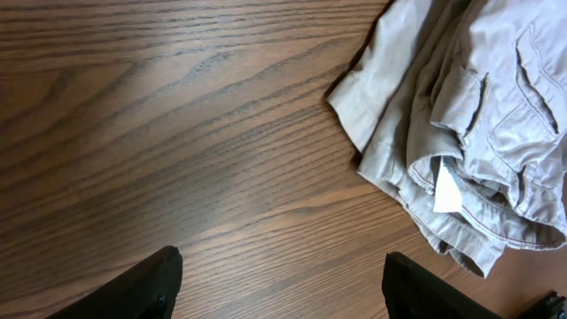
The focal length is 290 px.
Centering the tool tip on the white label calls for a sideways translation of 5.8 inches right.
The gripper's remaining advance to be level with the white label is 5.8 inches.
